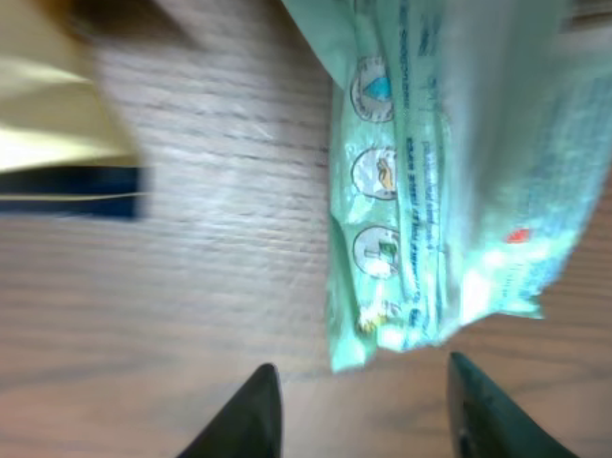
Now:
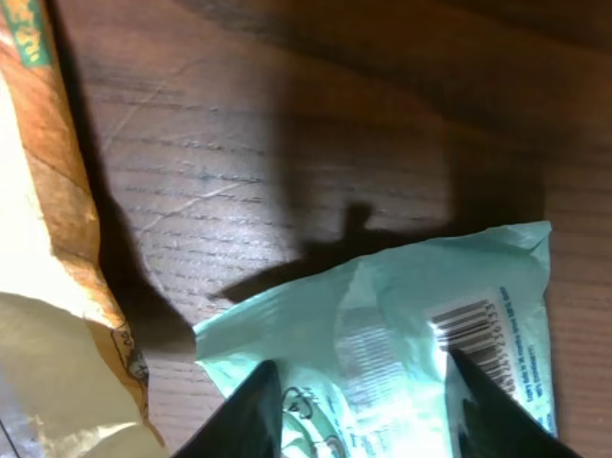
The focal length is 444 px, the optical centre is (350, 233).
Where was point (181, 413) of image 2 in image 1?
[140, 132]
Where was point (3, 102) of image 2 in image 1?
out of view
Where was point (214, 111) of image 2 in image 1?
out of view
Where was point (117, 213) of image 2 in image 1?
out of view
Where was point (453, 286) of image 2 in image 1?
out of view
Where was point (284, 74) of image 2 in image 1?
out of view
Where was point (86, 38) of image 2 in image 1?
out of view
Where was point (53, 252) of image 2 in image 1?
out of view
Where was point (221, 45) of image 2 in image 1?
out of view
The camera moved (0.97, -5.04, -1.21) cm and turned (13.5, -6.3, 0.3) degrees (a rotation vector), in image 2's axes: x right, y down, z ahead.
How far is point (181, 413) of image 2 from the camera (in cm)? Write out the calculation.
Same point in image 1: (140, 132)
Lens distortion: small
With the camera's turn undone = (140, 132) rotated by (-13.5, 6.3, -0.3) degrees = (201, 241)
Parallax in y = 241 - 413 = -172 px
Pixels from centre = 241 - 233 = 8 px
Depth = (focal length * move down - pixels from centre * move ahead) / parallax = (444 * (-5.04) - 8 * (-1.21)) / (-172) = (-2237.76 - (-9.68)) / (-172) = -2228.08 / (-172) = 13.0 cm
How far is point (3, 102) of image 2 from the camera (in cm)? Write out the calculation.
Same point in image 1: out of view, so can't triangulate
Depth ~ 7.9 cm
